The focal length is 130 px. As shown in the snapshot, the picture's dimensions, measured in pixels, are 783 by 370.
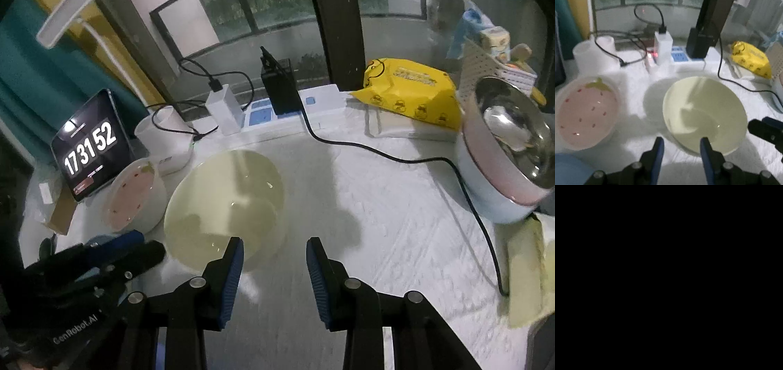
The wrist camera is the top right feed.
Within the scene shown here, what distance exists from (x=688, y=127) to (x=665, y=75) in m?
0.122

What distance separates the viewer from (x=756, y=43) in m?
0.513

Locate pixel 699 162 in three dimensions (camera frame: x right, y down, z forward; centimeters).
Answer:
(4.6, 10.7, 17.4)

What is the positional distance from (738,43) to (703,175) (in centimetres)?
32.7

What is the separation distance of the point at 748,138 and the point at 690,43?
0.760ft

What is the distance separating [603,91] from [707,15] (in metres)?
0.370

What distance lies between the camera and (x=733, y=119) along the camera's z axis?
0.179 m

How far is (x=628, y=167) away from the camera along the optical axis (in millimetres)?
71

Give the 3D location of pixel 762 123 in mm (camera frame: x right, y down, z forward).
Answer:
(104, 32, 114)

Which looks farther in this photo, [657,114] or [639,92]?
[639,92]

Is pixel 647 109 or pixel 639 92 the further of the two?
pixel 639 92

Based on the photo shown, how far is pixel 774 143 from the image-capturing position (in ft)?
0.298

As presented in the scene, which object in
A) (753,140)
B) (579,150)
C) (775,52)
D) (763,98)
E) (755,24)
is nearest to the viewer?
(579,150)

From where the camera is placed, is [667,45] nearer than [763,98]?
Yes

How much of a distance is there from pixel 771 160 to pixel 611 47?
1.292ft

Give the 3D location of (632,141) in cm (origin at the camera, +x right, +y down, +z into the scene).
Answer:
(-5.7, 7.3, 18.5)

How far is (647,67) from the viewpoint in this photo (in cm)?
27.9

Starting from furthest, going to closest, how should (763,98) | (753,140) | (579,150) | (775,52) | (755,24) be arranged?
1. (755,24)
2. (775,52)
3. (763,98)
4. (753,140)
5. (579,150)

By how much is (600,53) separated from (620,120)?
133mm

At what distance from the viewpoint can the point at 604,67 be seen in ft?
0.807

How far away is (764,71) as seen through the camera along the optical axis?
0.286m

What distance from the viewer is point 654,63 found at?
26.5 centimetres

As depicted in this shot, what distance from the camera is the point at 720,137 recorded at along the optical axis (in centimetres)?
18.7
